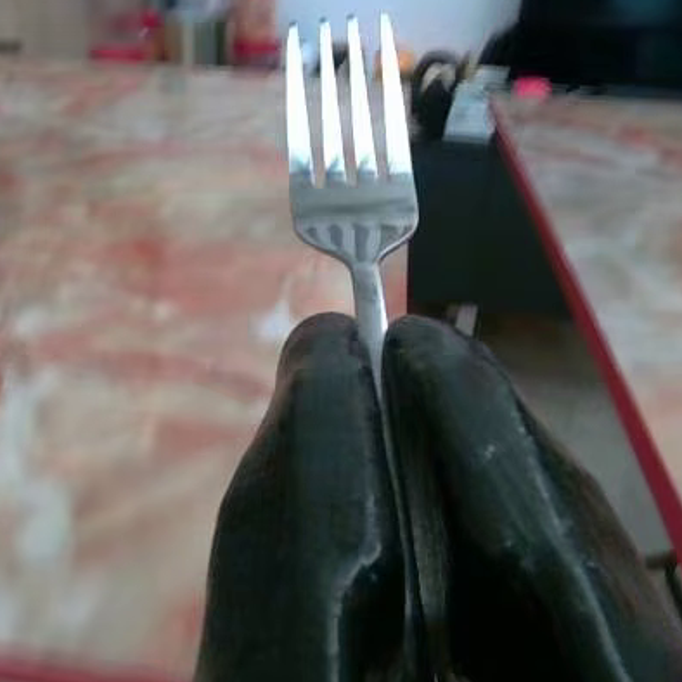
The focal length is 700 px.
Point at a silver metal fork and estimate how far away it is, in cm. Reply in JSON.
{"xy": [355, 213], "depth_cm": 12.6}
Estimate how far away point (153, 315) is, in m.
0.371
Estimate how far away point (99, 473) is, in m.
0.266
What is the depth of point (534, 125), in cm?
81.2
